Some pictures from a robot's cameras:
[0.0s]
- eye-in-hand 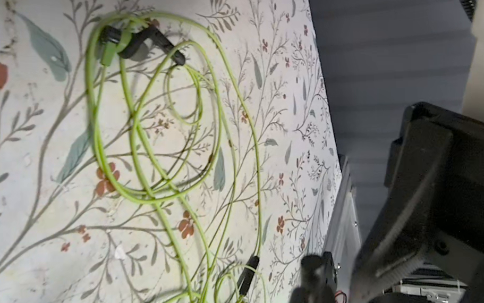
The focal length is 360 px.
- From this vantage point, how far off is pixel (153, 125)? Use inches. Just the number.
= 9
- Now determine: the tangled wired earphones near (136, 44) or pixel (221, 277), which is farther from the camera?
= pixel (221, 277)
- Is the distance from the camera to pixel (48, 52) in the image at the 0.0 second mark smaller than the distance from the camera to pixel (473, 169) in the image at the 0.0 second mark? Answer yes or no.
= No.
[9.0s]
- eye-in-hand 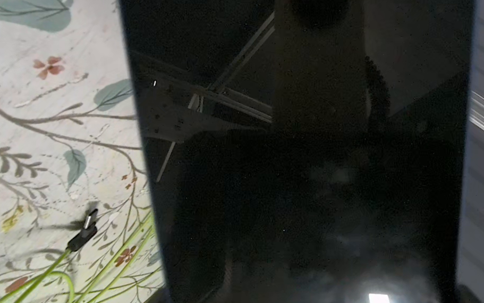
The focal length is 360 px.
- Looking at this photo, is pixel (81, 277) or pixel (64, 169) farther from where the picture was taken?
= pixel (81, 277)
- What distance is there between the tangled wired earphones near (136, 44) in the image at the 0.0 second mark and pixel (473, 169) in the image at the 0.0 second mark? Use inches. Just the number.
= 7
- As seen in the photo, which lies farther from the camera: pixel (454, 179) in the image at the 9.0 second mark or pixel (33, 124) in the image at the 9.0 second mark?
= pixel (33, 124) in the image at the 9.0 second mark
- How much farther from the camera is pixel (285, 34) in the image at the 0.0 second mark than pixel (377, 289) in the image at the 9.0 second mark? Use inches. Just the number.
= 14
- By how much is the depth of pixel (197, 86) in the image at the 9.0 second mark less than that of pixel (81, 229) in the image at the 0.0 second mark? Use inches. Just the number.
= 5
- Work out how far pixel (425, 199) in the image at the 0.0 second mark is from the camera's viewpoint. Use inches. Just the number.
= 5
